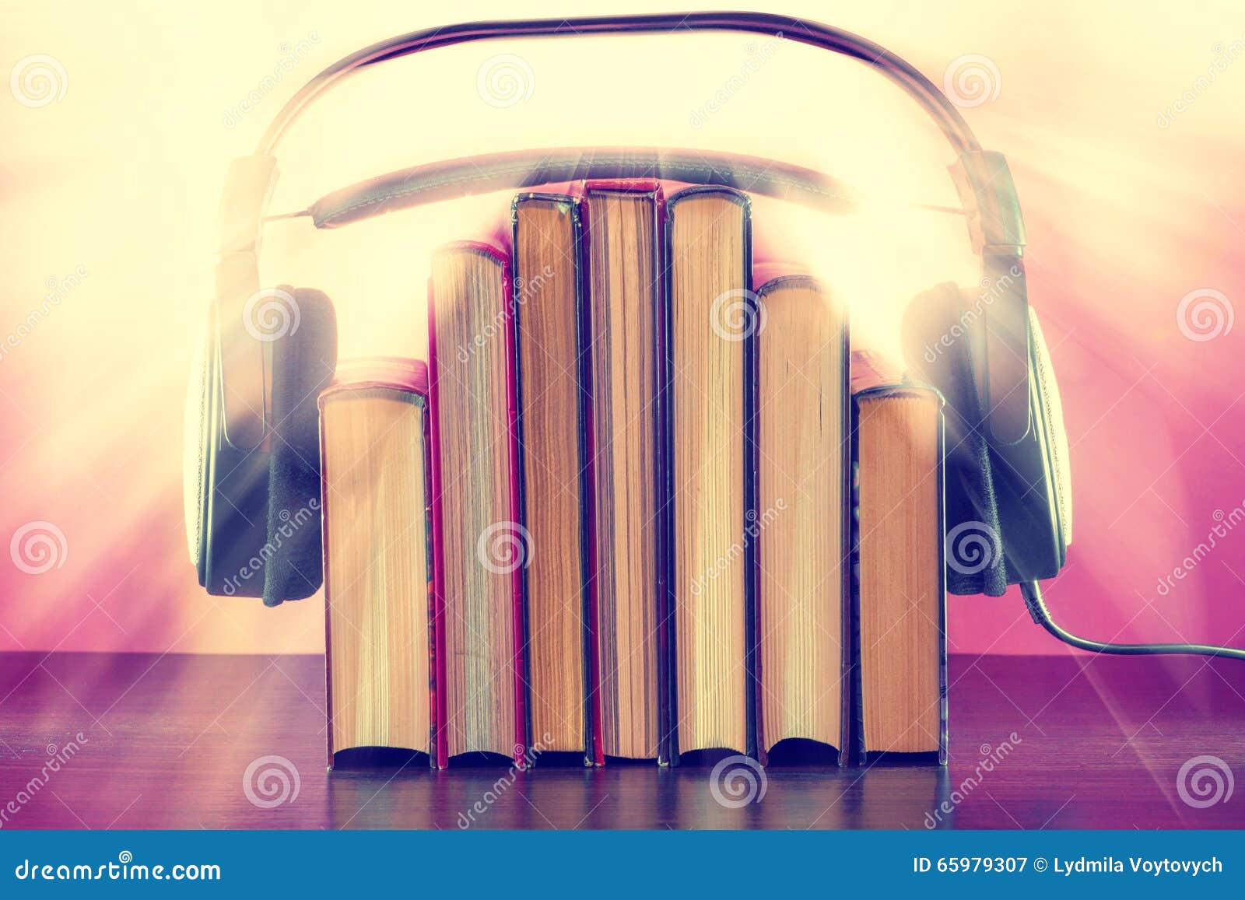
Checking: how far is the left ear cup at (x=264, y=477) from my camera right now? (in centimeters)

49.6 centimeters

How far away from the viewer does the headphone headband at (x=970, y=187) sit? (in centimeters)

50.6 centimeters

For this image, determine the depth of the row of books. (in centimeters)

48.9 centimeters

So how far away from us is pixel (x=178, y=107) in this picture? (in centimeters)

62.1 centimeters

